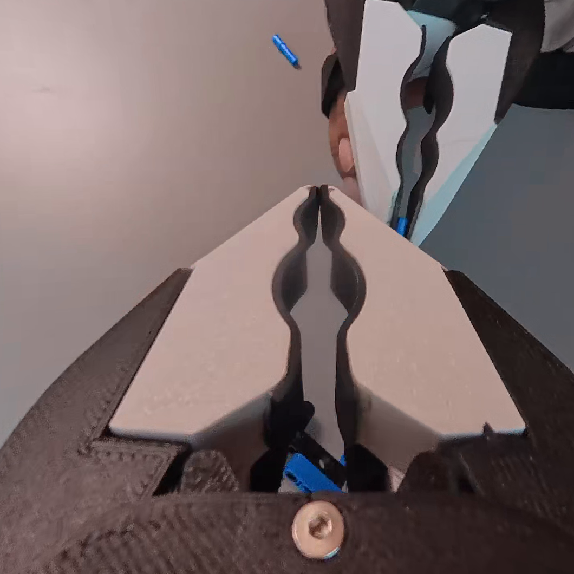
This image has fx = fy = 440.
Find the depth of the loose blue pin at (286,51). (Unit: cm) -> 26.7 cm
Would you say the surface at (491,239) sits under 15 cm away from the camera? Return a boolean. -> false
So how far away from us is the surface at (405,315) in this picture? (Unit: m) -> 0.084 m
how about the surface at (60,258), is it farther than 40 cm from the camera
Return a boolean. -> false
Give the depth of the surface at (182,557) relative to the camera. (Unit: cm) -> 5.3 cm
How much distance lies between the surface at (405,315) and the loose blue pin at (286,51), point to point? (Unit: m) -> 0.244 m
